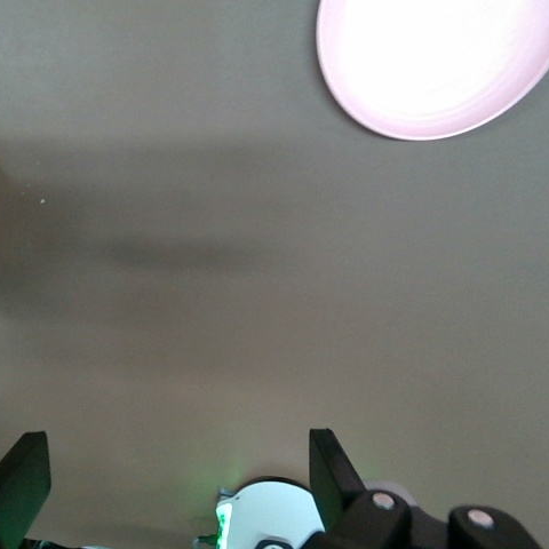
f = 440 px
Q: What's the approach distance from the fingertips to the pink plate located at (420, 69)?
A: 257 mm
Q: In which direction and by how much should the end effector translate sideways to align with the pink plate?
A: right 204 mm
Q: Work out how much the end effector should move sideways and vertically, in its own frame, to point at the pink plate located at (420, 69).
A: right 204 mm / up 218 mm
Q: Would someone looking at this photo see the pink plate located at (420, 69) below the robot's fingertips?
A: no
